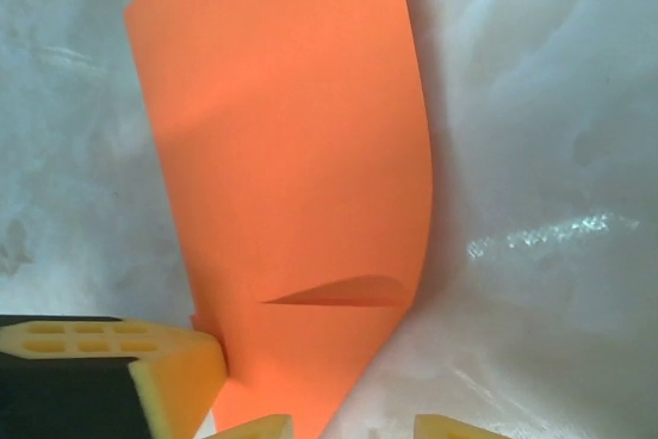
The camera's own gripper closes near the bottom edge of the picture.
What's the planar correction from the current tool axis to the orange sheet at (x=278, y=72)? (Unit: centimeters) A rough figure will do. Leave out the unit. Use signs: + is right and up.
[-2, 6]
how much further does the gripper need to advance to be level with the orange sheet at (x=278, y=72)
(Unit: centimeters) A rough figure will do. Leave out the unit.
8
